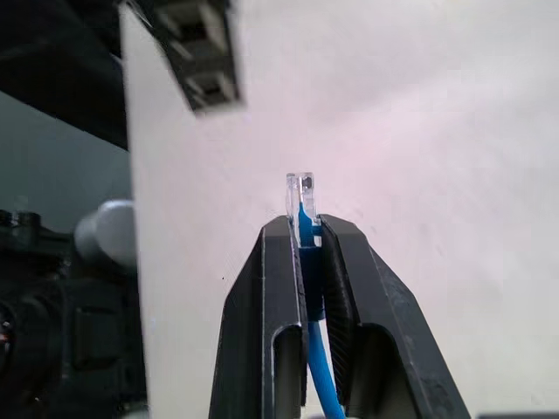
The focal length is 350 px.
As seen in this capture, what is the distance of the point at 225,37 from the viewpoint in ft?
0.332

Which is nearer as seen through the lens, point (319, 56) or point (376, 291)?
point (376, 291)

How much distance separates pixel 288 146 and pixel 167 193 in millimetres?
83

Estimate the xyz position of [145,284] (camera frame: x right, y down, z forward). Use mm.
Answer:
(-77, 45, 206)

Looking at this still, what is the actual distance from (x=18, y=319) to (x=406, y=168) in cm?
33.0

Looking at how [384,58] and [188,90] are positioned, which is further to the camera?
[384,58]

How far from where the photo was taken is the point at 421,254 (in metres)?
0.170

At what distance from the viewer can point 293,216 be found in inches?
3.58

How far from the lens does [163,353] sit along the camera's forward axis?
0.187 metres

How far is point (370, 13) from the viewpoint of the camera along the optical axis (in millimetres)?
229

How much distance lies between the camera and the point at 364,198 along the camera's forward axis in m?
0.191

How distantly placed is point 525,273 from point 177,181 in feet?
0.629

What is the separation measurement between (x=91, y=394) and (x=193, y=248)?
238 mm

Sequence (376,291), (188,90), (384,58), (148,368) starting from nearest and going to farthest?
(376,291), (188,90), (148,368), (384,58)

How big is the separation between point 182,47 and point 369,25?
0.172 metres

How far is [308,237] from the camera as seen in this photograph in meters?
0.087

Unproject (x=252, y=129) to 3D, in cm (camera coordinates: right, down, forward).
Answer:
(-1.4, -5.1, 22.3)

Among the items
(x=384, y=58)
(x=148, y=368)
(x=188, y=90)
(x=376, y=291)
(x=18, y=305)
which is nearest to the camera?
(x=376, y=291)

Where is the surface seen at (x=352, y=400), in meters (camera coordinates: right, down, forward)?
(0.015, 0.037, 0.066)

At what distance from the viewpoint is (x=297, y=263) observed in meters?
0.072

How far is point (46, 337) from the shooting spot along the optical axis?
306 millimetres

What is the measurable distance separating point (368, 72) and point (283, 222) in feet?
0.541

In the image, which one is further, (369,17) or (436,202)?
(369,17)
